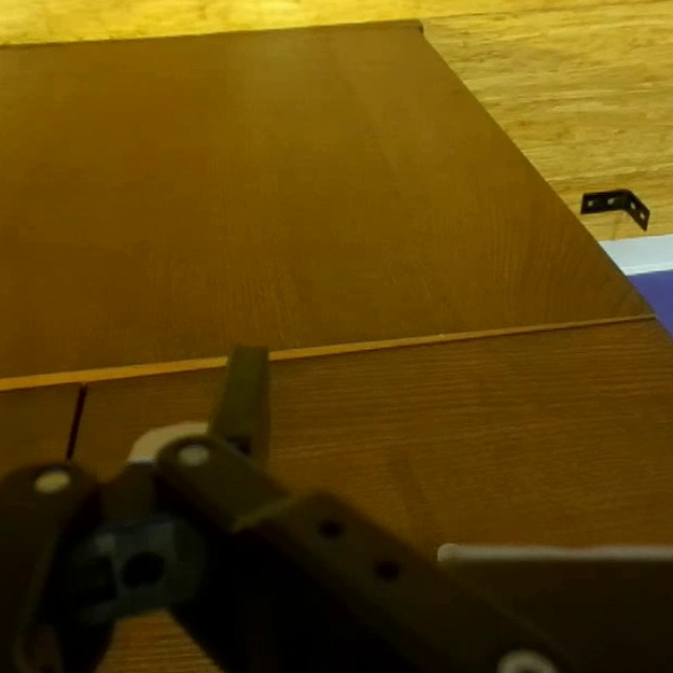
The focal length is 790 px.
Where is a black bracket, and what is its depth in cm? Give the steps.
Position in the image: (600, 200)
Edge pixels: (582, 196), (649, 213)
Size in the image = √((649 - 582)² + (213 - 196)²) = 69 px
Physical size ≈ 12.5 cm
Distance = focal length × physical size / size in the image = 790 × 12.5 / 69 = 143.1 cm
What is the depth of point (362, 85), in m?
0.895
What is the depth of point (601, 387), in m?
0.439
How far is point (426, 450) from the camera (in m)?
0.402
